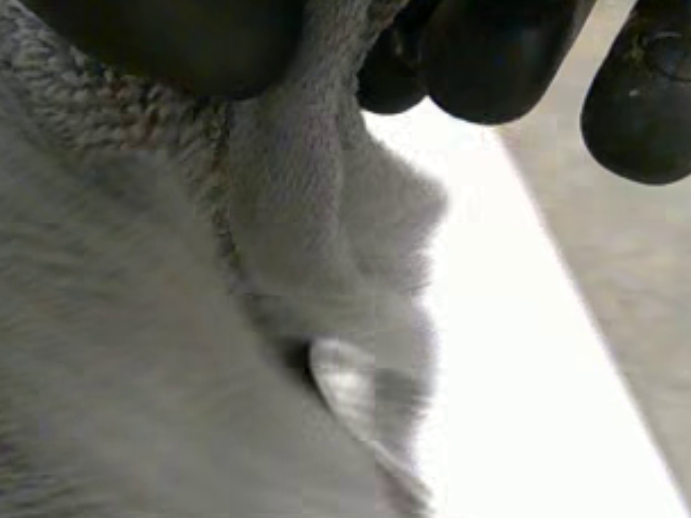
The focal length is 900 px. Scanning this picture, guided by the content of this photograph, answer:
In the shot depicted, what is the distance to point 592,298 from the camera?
2.293 feet

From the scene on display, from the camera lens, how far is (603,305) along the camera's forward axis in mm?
692

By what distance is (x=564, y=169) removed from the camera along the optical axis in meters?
0.757

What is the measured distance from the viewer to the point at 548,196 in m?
0.757

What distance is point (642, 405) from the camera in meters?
0.646
